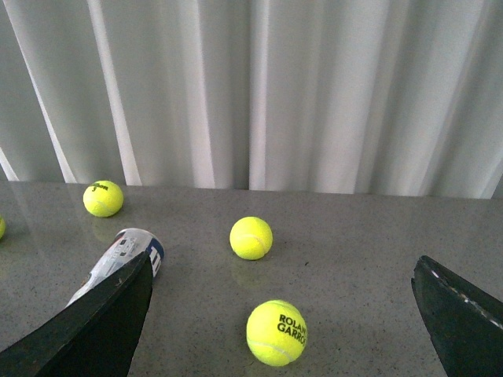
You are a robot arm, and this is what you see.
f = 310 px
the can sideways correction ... 0.174 m to the left.
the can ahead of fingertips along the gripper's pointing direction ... 0.261 m.
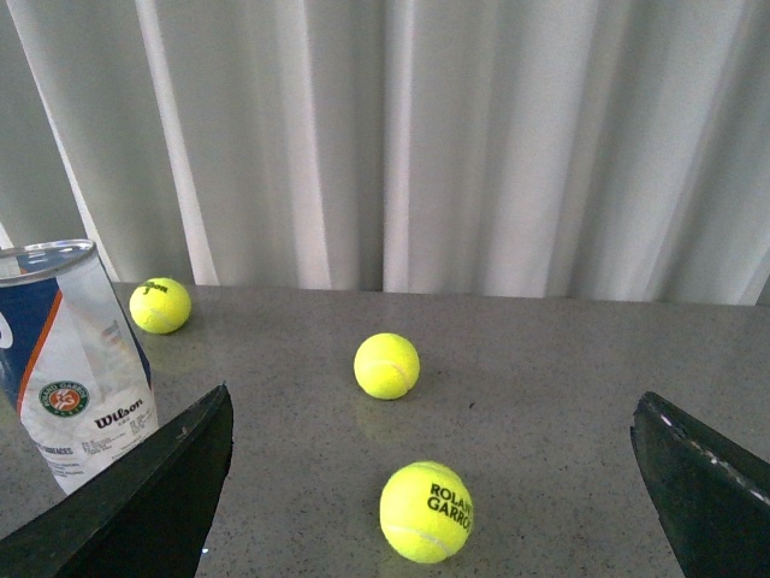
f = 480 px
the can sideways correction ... 0.196 m to the left.
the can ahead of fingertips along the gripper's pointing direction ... 0.151 m.
